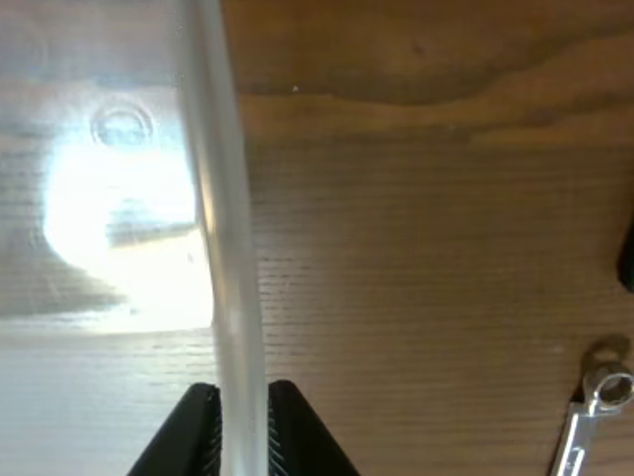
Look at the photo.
1. whats closer to the camera the spot at column 12, row 259 or the spot at column 196, row 40
The spot at column 196, row 40, by the look of it.
2. Determine whether the spot at column 598, row 55 or the spot at column 15, row 427 is closer to the camera.
The spot at column 598, row 55 is the nearer one.
3. Could you estimate how far the spot at column 420, row 374 is from the camera?
It's roughly 24.2 cm from the lens.
4. I'd like the distance from the camera to the spot at column 509, row 437.
Roughly 26.9 cm.
5. Find the distance between the spot at column 438, row 322 and the camera.
22.9 cm from the camera.
